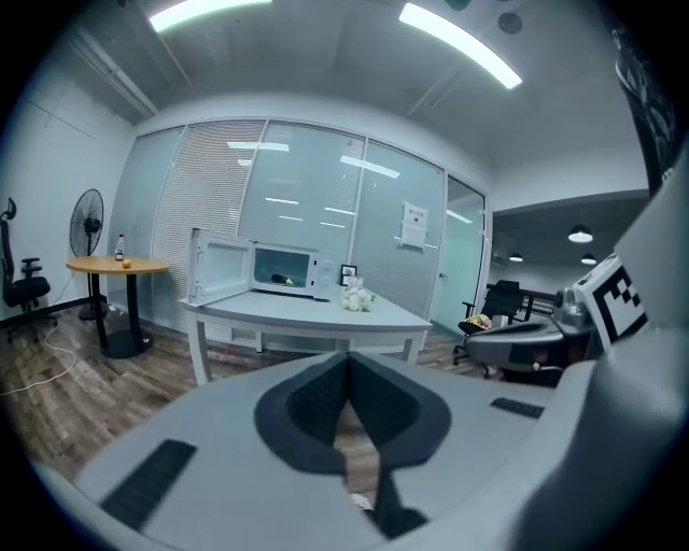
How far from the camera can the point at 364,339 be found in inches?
22.77

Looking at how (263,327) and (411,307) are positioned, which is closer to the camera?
(263,327)

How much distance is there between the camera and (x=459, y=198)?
1922mm

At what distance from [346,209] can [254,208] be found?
33.63 inches

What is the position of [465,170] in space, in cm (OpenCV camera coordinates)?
(174.5, -151.9, 180.1)

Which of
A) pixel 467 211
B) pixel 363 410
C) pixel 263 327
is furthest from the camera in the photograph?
pixel 467 211

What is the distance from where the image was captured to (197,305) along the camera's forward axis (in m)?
0.40

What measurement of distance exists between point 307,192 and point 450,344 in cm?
265.5

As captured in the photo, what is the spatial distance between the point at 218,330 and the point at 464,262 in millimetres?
3157

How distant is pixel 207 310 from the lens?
0.45 meters

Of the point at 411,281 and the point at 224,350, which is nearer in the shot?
the point at 224,350

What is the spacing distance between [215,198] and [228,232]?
382mm

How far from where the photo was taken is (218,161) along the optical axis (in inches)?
46.26

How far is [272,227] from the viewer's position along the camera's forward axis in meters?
1.37

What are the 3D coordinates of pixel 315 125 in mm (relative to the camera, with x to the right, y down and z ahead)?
(-307, -1560, 1325)

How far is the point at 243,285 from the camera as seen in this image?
68.5 cm

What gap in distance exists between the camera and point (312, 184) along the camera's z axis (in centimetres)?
140.1
